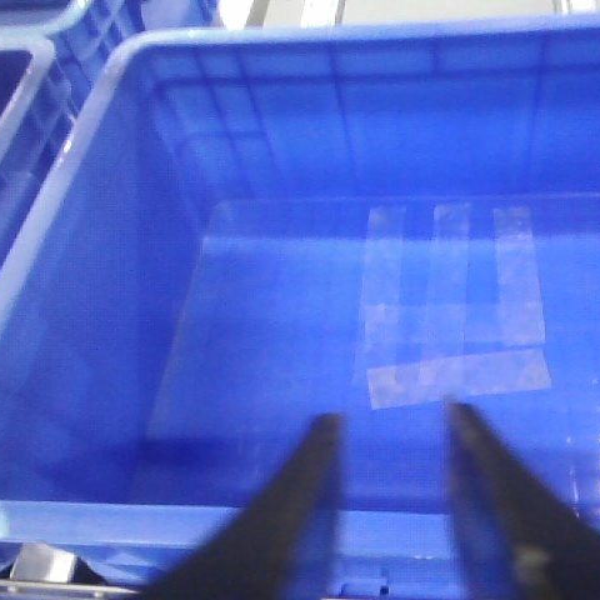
Q1. side-to-side offset of the empty blue box at (88, 188) from fingertips
A1. 170 mm left

Q2. What forward advance puts the fingertips level with the empty blue box at (88, 188)?
A2. 254 mm

